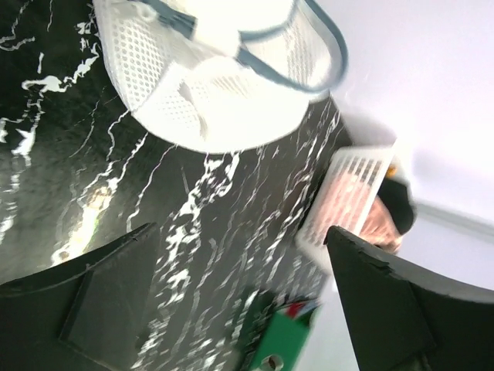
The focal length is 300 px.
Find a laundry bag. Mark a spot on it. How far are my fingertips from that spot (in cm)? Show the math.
Where the fingertips would meet: pixel (244, 227), depth ≈ 14.9 cm
Laundry bag: pixel (258, 67), depth ≈ 15.8 cm
Forward = object depth - fingertip depth = 15.8 - 14.9 = 0.9 cm
Right of the fingertips ≈ 0.7 cm
Down from the fingertips ≈ -8.3 cm
Total distance = √(forward² + right² + down²) = √(0.9² + 0.7² + (-8.3)²) = 8.4 cm
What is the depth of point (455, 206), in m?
0.71
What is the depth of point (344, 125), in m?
0.55
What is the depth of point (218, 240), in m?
0.36
